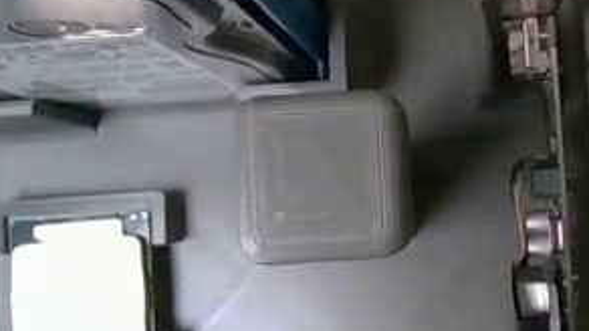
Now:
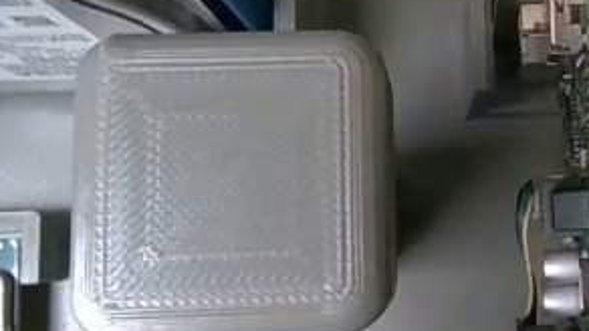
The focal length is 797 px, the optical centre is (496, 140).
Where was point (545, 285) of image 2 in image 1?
[528, 235]
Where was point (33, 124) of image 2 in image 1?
[153, 125]
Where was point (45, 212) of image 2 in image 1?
[167, 192]
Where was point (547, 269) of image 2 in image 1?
[529, 224]
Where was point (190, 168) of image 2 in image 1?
[299, 174]
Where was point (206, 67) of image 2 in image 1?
[305, 119]
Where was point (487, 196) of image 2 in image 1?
[499, 170]
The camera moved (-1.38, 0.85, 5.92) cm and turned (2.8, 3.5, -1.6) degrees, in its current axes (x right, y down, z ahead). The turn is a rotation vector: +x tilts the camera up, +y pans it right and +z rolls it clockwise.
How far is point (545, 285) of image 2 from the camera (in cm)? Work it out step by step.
Match in image 1: (528, 235)
Lens distortion: small
Corrected for the turn = (528, 235) rotated by (-2.8, -3.5, 1.6) degrees = (476, 275)
Parallax in x = 476 - 545 = -69 px
Pixels from centre = 476 - 496 = -20 px
Depth = (focal length * move right - pixels from centre * move ahead) / parallax = (797 * (-1.38) - (-20) * 5.92) / (-69) = (-1099.86 - (-118.4)) / (-69) = -981.46 / (-69) = 14.2 cm
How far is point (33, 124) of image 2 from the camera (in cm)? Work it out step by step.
Match in image 1: (153, 125)
Lens distortion: small
Corrected for the turn = (153, 125) rotated by (-2.8, -3.5, 1.6) degrees = (94, 154)
Parallax in x = 94 - 33 = 61 px
Pixels from centre = 94 - 496 = -402 px
Depth = (focal length * move right - pixels from centre * move ahead) / parallax = (797 * (-1.38) - (-402) * 5.92) / 61 = (-1099.86 - (-2379.84)) / 61 = 1279.98 / 61 = 21.0 cm
